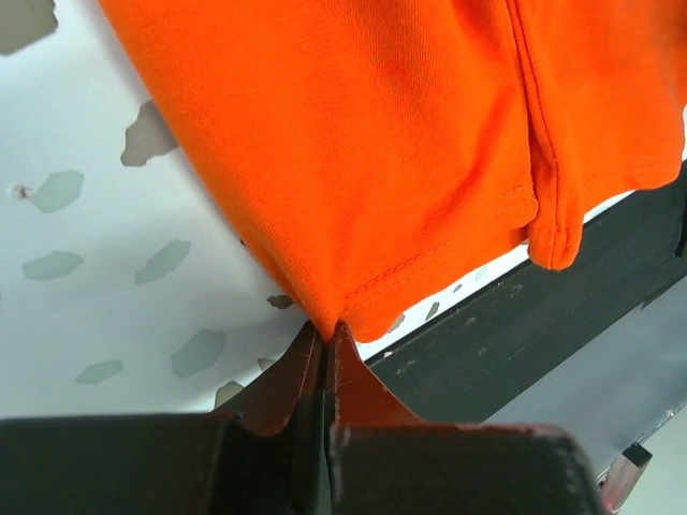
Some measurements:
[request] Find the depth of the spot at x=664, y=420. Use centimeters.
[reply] 65.8
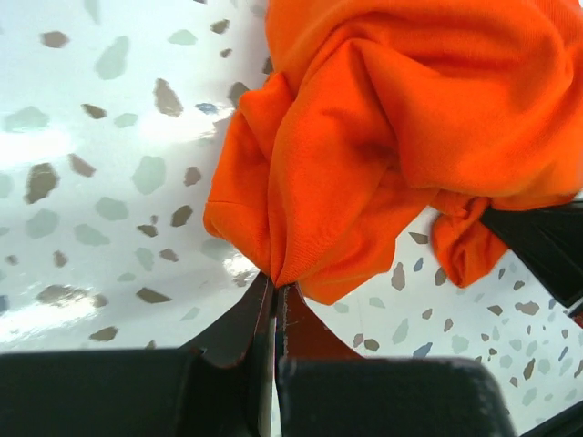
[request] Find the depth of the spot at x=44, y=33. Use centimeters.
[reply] 16.5
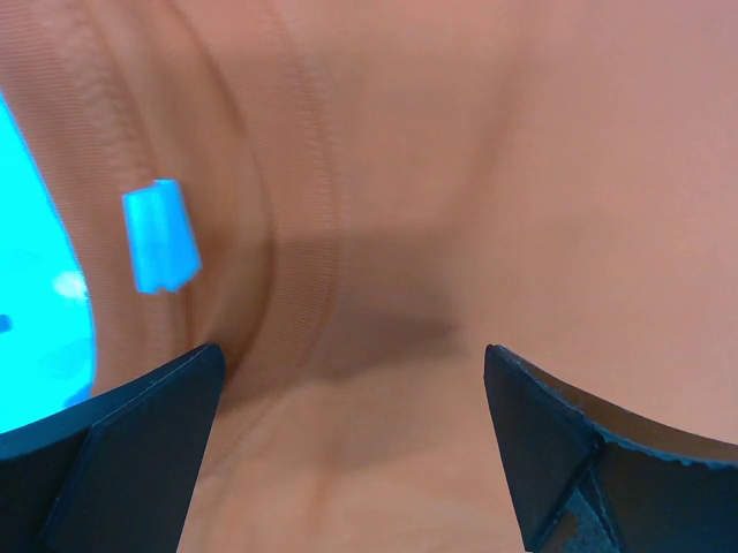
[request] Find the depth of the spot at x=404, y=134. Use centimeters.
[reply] 14.2
